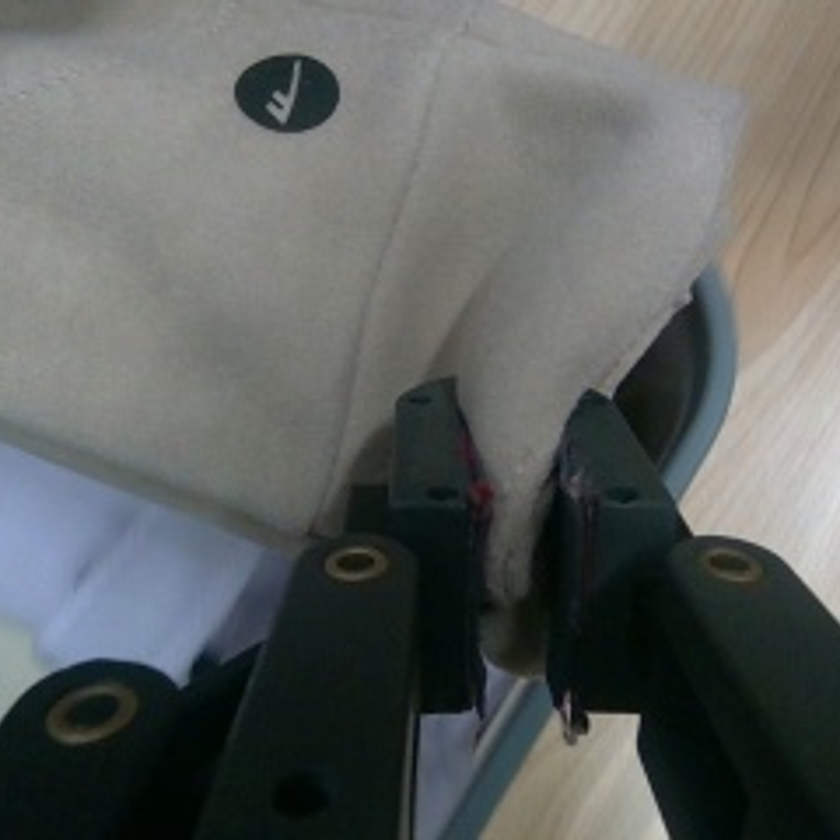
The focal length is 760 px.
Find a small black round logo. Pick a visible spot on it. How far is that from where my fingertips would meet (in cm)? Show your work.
Where the fingertips would meet: pixel (492, 471), depth ≈ 11.4 cm
Small black round logo: pixel (285, 85), depth ≈ 13.8 cm
Forward = object depth − fingertip depth = 13.8 − 11.4 = 2.4 cm
Right of the fingertips ≈ -3.5 cm
Down from the fingertips ≈ -6.8 cm
Distance = √(forward² + right² + down²) = √(2.4² + (-3.5)² + (-6.8)²) = 8.0 cm
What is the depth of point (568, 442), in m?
0.092
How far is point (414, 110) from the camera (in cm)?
13.0
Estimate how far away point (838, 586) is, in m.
0.199
